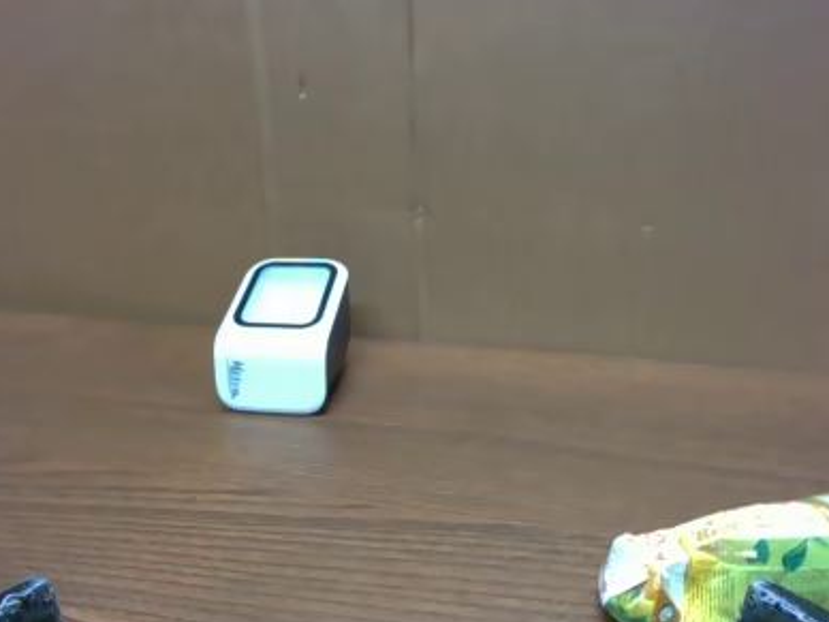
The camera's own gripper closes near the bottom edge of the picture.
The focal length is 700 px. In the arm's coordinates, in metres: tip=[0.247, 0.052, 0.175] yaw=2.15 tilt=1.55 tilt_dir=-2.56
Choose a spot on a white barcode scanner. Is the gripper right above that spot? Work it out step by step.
White barcode scanner: pixel (280, 347)
Where the gripper would land: below the picture
Error right in the picture ≈ -0.092 m
Error up in the picture ≈ 0.404 m
Picture right, in the arm's axes = (cos(yaw), sin(yaw)) = (cos(2.15), sin(2.15)) = (-0.547, 0.837)
Picture up, in the arm's axes = (-sin(yaw), cos(yaw)) = (-0.837, -0.547)
Move = error right * picture right + error up * picture up = -0.092 * (-0.547, 0.837) + 0.404 * (-0.837, -0.547) = (-0.288, -0.298) m
Goal = tip + move = (0.247, 0.052) + (-0.288, -0.298) = (-0.041, -0.246) m
Distance to move = sqrt((-0.288)^2 + (-0.298)^2) = 0.414 m
Lined up (within 0.02 m)? 0.414 >= 0.02, so no
